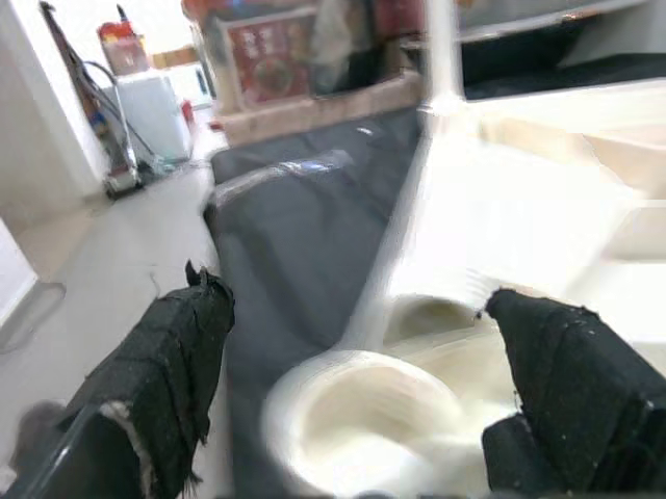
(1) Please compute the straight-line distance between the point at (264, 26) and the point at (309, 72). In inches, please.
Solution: Roughly 5.4 in.
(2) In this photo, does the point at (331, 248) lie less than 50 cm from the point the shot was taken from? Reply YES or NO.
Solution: YES
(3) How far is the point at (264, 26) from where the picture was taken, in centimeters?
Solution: That's 94.5 cm.
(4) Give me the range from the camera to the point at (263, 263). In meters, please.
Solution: 0.317 m or so.
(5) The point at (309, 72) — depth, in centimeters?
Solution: The camera is 99.5 cm from the point at (309, 72).
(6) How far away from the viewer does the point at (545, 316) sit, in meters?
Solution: 0.082 m.
